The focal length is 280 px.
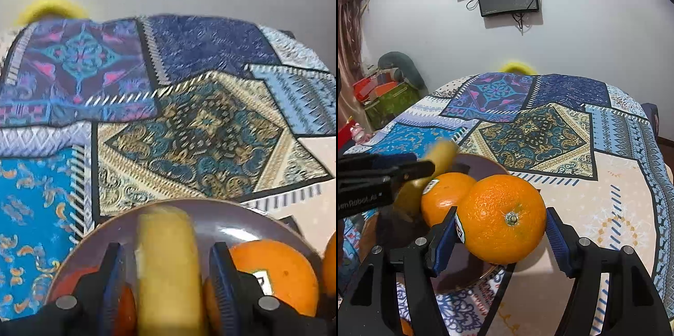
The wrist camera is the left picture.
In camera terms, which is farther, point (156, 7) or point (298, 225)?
point (156, 7)

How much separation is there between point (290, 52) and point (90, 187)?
0.398 meters

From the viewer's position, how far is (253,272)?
0.123 m

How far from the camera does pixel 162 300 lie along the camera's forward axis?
13.4 centimetres

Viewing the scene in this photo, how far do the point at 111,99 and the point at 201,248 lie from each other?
0.222 meters

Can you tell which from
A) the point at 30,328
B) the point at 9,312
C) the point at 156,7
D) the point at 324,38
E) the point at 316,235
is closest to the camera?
the point at 30,328

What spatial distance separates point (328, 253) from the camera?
0.124 metres

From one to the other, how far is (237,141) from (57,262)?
0.211 m

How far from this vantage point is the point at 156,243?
0.157 m

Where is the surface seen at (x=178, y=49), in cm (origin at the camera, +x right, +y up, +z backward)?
(1.6, 18.4, -40.0)

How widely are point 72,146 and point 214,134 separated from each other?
0.462 ft

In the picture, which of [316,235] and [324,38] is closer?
[316,235]

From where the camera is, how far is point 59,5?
905 millimetres

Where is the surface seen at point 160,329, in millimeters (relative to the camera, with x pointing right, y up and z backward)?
(-4, -82, -123)

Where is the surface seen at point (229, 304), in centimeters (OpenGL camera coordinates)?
(2.0, -4.5, -8.2)

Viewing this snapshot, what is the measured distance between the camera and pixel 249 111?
32.0 cm

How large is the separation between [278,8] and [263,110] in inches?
49.32

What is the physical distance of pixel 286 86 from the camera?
36.6 centimetres

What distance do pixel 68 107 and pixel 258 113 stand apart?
0.228m

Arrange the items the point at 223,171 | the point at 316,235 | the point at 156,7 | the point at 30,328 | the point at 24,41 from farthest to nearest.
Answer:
the point at 156,7, the point at 24,41, the point at 223,171, the point at 316,235, the point at 30,328

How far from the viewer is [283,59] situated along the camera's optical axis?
401mm

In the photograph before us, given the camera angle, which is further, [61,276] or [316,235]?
[316,235]

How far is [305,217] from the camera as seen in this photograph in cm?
22.1
